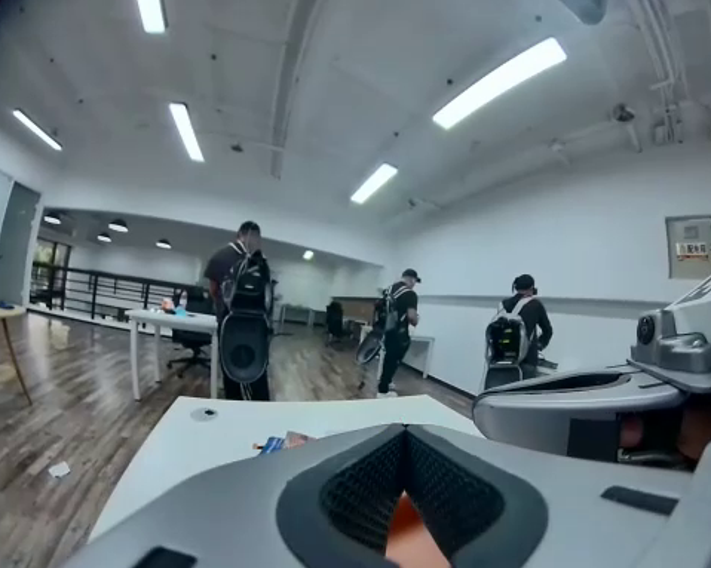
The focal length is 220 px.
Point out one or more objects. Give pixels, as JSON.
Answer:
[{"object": "wall notice", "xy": [692, 245]}]

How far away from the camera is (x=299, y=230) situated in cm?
453.2

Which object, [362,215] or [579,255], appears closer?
[579,255]

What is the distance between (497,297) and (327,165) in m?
3.423

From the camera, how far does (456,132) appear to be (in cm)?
233.2

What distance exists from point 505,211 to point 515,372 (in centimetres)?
219.3

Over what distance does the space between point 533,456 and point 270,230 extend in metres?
4.760

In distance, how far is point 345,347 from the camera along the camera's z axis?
513.7 cm

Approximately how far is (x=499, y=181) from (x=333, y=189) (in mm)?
3044

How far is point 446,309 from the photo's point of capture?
3.341 metres

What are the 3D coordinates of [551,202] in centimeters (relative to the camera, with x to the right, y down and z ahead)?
(214.0, -102.6, 191.3)

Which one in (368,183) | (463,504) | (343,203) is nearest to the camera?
(463,504)

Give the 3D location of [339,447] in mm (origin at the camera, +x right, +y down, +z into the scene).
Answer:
(-9, 61, 72)

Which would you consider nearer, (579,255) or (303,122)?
(579,255)

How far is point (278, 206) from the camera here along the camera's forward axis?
4357 mm

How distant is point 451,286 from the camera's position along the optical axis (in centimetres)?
324.4

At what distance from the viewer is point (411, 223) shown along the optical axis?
4.596 metres

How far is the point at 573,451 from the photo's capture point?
0.055 metres
